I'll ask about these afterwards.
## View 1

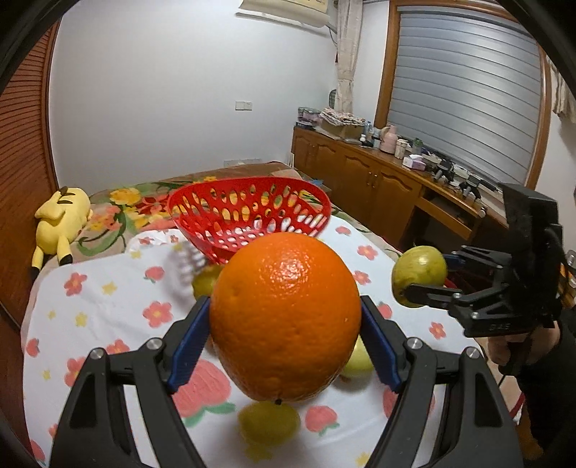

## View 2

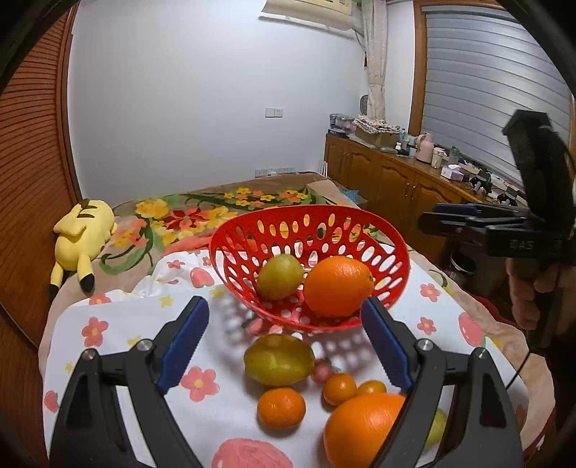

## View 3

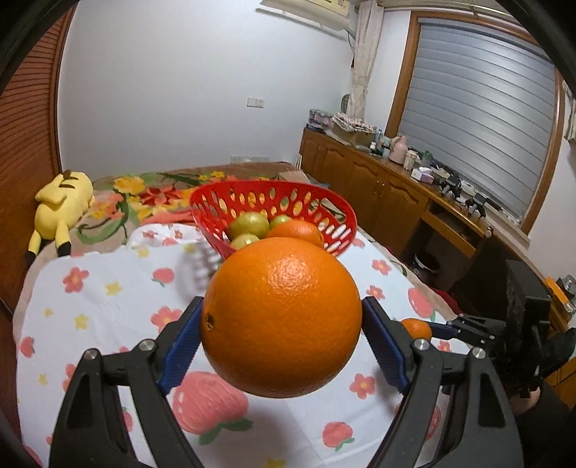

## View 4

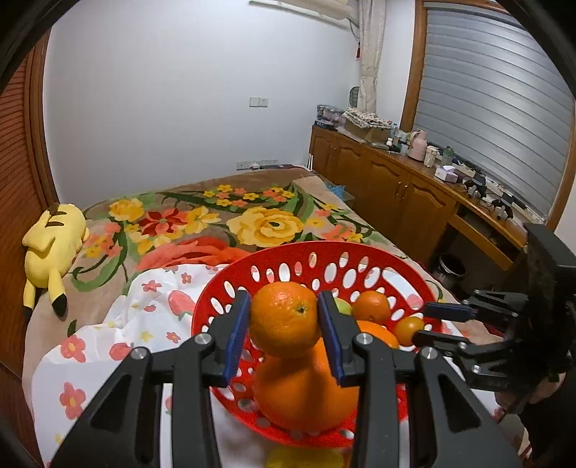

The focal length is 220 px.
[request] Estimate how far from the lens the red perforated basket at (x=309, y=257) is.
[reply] about 28.8 centimeters
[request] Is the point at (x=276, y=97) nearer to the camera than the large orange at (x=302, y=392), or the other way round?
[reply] the large orange at (x=302, y=392)
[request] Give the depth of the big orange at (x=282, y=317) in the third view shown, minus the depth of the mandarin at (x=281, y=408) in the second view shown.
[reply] -7.6 centimeters
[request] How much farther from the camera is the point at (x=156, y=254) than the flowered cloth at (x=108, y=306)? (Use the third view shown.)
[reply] about 10.2 centimeters
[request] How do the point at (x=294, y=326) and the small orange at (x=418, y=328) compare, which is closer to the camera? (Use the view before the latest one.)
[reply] the point at (x=294, y=326)
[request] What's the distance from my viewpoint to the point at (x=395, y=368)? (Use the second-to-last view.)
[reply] about 6.6 centimeters
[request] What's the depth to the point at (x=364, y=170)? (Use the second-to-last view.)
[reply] about 161.6 centimeters
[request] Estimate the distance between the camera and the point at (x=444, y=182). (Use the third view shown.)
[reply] about 117.6 centimeters
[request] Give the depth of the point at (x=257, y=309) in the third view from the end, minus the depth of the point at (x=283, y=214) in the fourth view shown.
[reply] -85.4 centimeters
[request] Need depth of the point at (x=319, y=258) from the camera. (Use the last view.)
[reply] about 28.9 centimeters
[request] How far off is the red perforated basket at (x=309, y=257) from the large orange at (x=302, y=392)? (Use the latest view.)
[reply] about 19.2 centimeters
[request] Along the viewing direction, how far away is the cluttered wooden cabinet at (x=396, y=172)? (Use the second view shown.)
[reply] about 144.5 centimeters
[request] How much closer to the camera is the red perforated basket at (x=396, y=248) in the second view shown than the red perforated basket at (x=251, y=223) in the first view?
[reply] 16.2 centimeters
